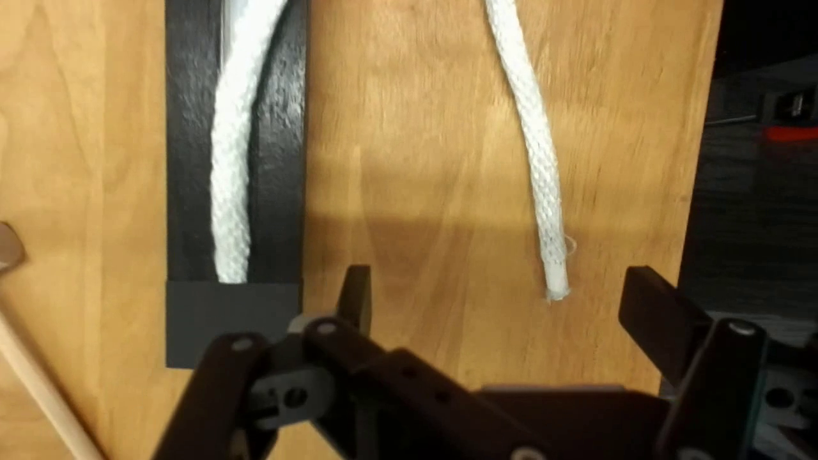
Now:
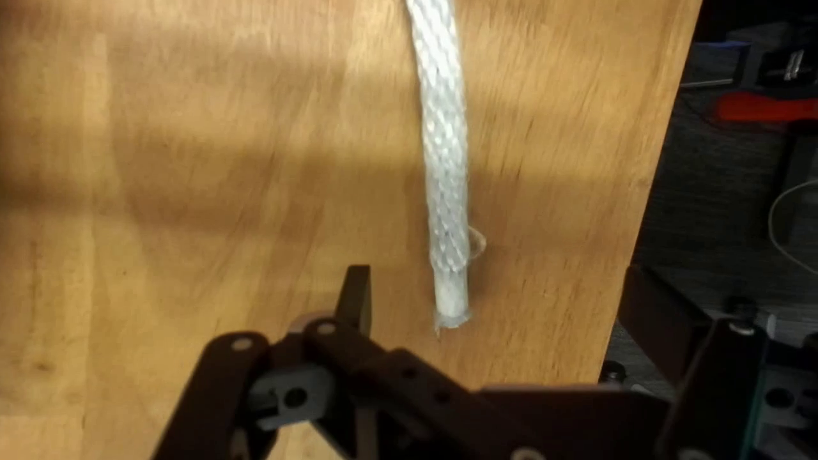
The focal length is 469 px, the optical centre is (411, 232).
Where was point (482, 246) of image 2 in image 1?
[574, 247]
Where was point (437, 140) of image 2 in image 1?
[541, 183]
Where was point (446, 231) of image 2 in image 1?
[550, 238]
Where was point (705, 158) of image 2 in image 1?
[800, 168]
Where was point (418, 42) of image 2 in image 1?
[525, 128]
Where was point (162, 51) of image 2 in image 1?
[386, 150]
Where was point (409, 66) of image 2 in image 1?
[520, 142]
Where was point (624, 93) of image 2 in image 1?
[662, 141]
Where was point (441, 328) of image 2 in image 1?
[551, 300]
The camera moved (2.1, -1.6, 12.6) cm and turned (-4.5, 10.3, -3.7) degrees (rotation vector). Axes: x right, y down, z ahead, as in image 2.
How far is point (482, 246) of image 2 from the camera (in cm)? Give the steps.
In image 1: (574, 247)
Lens distortion: small
Corrected for the turn = (574, 247) rotated by (4.5, -10.3, 3.7) degrees = (484, 218)
Shift in y = 218 − 246 = -28 px
Pixels from centre = 218 − 232 = -14 px
Depth = (focal length × move down − pixels from centre × move ahead) ÷ shift = (469 × (-1.6) − (-14) × 12.6) ÷ (-28) = (-750.4 − (-176.4)) ÷ (-28) = -574 ÷ (-28) = 20.5 cm
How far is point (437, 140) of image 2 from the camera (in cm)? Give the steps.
In image 1: (541, 183)
Lens distortion: small
Corrected for the turn = (541, 183) rotated by (4.5, -10.3, 3.7) degrees = (458, 153)
Shift in x = 458 − 437 = 21 px
Pixels from centre = 458 − 411 = 47 px
Depth = (focal length × move right − pixels from centre × move ahead) ÷ shift = (469 × 2.1 − 47 × 12.6) ÷ 21 = (984.9 − 592.2) ÷ 21 = 392.7 ÷ 21 = 18.7 cm
